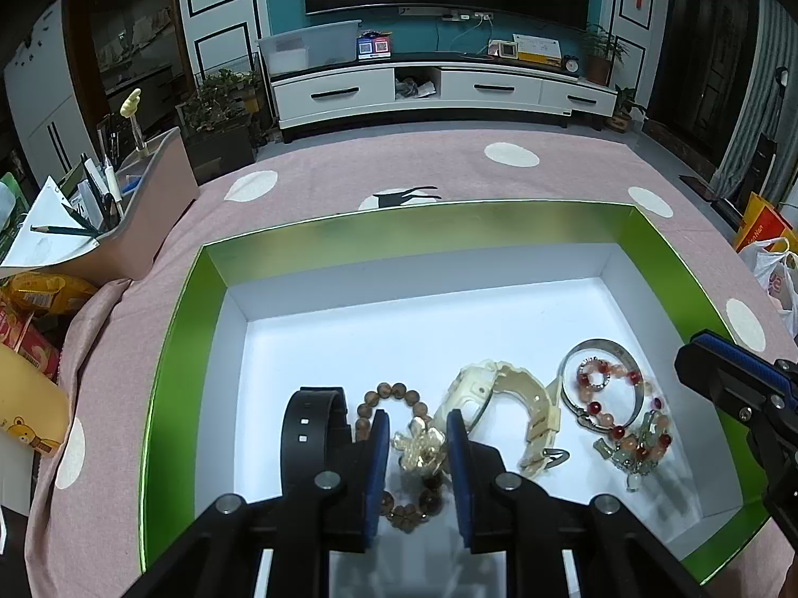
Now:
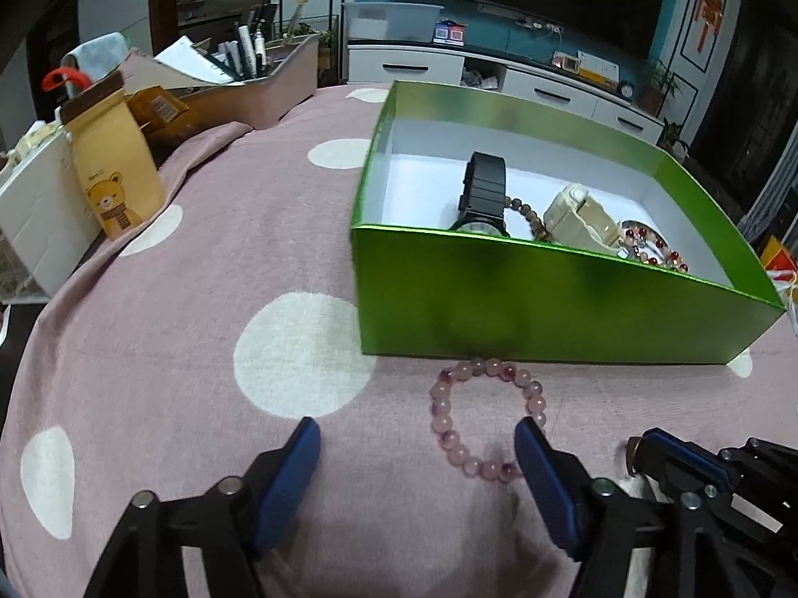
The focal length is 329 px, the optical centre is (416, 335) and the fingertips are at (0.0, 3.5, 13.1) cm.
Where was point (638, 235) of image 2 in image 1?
[598, 375]
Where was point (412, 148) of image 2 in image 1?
[265, 310]
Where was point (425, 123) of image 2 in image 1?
[272, 280]
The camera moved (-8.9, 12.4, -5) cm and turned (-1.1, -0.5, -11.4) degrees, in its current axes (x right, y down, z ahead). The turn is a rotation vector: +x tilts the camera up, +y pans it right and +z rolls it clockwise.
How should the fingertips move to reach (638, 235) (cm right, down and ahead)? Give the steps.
Same point in image 1: (598, 375)
Lens distortion: too large to triangulate
Depth ≈ 22.6 cm
Right of the camera ≈ 19.2 cm
Down from the camera ≈ -8.6 cm
Offset = (right, down, depth) − fingertips = (19.2, -8.6, 22.6) − (0.0, 3.5, 13.1) = (19.2, -12.1, 9.5) cm
Is that point where the fingertips would close? no
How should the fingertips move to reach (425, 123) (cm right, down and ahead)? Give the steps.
Same point in image 1: (272, 280)
Lens distortion: too large to triangulate
Depth ≈ 23.1 cm
Right of the camera ≈ 0.8 cm
Down from the camera ≈ -17.5 cm
Offset = (right, down, depth) − fingertips = (0.8, -17.5, 23.1) − (0.0, 3.5, 13.1) = (0.8, -21.0, 10.0) cm
Is that point where the fingertips would close? no
